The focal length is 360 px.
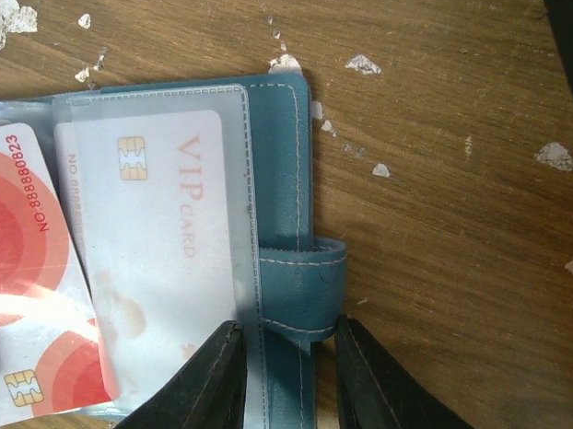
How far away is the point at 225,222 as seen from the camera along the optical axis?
0.297ft

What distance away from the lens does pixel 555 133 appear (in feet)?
0.262

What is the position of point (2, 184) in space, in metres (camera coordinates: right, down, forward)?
(-0.080, -0.008, 0.101)

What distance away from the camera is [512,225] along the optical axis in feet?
0.274

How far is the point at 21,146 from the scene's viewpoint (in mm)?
102

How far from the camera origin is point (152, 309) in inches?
4.00

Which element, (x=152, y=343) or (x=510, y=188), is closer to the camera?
(x=510, y=188)

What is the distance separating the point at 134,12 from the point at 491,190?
109 mm

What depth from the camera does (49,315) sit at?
106mm

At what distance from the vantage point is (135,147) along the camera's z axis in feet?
0.308

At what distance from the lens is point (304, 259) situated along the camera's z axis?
0.084m

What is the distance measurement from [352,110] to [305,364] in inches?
2.64

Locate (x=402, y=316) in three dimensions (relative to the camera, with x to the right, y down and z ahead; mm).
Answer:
(30, 26, 92)

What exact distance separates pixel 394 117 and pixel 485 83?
0.85 inches

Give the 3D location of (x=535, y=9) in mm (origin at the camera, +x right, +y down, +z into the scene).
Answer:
(55, -45, 79)

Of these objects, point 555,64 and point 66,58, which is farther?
point 66,58

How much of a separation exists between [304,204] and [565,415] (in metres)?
0.080

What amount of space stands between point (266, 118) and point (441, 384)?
8.0cm

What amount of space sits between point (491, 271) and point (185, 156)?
80mm

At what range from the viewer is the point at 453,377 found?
0.090m

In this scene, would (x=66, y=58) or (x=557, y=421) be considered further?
(x=66, y=58)
